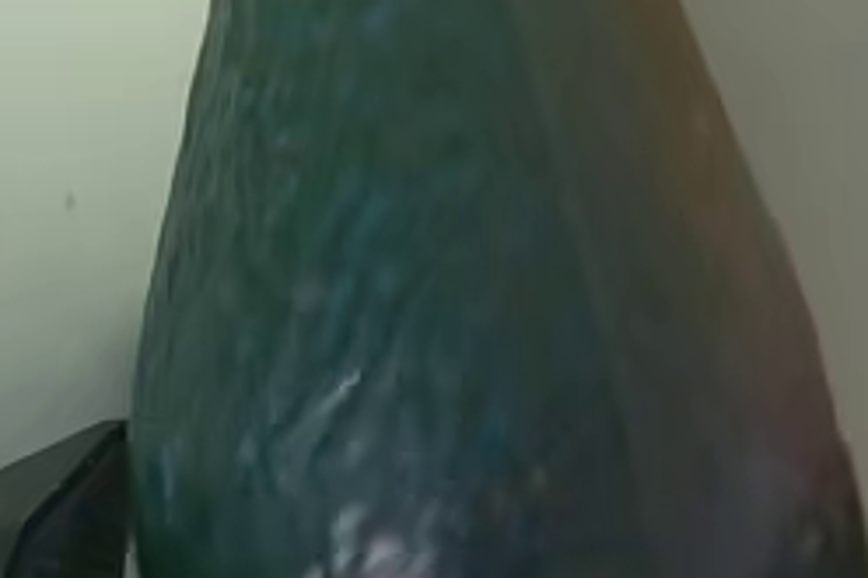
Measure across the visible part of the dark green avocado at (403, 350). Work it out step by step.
True span ≈ 5.0 cm
Opposite edges: (136, 411), (784, 264)
Span in the image = √((784 - 136)² + (411 - 264)²) = 664 px
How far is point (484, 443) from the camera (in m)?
0.09
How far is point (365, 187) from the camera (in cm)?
9.0
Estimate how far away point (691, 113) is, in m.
0.10
